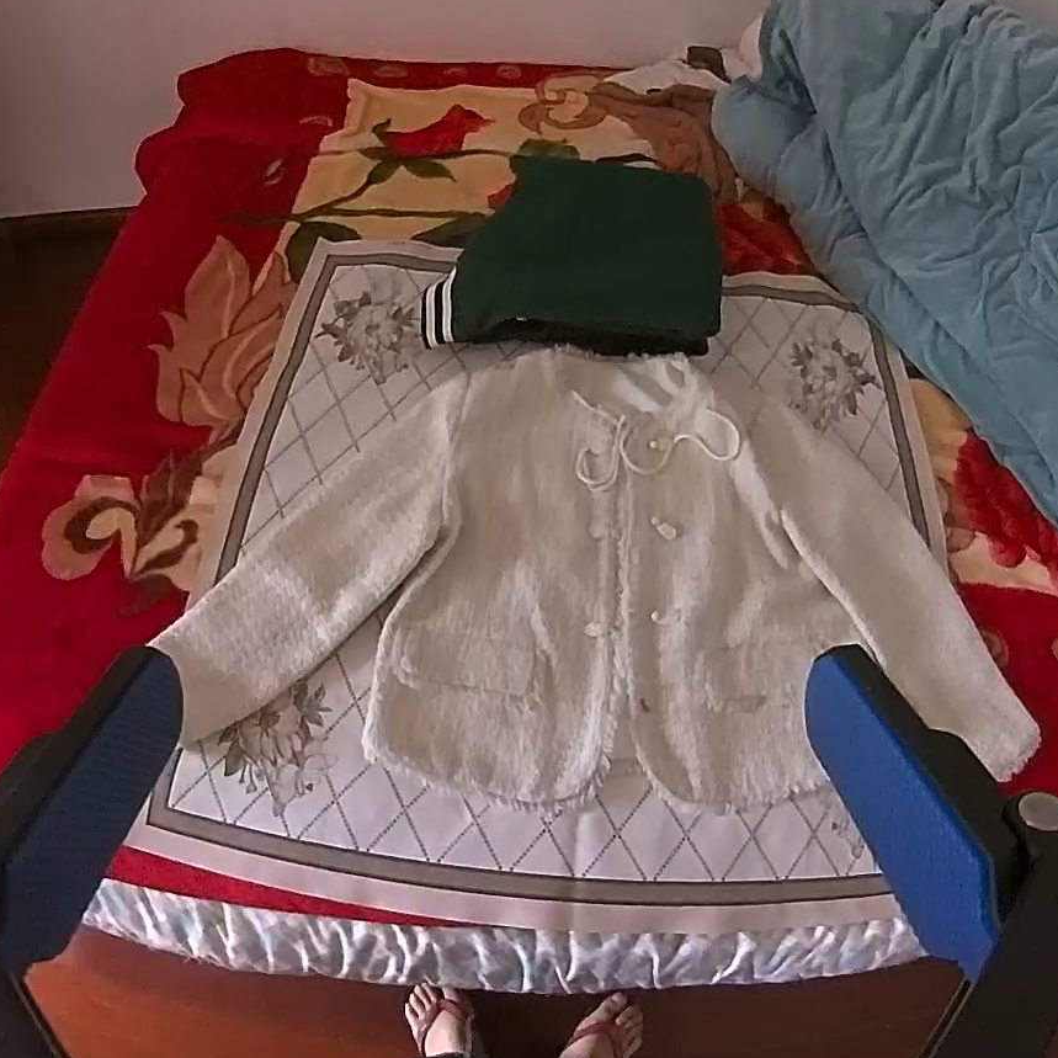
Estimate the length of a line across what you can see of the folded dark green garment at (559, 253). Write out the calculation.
Physical size ≈ 31.9 cm
Endpoints: (465, 249), (719, 261)
Apparent size = √((719 − 465)² + (261 − 249)²) = 254 px
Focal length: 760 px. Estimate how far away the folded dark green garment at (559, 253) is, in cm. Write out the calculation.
Depth = focal length × physical size ÷ apparent size = 760 × 31.9 ÷ 254 = 95.4 cm
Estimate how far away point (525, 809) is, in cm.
63.3
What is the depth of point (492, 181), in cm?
113.3
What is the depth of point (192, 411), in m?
0.896
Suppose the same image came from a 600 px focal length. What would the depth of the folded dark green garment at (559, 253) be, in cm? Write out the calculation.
Depth = focal length × physical size ÷ apparent size = 600 × 31.9 ÷ 254 = 75.4 cm
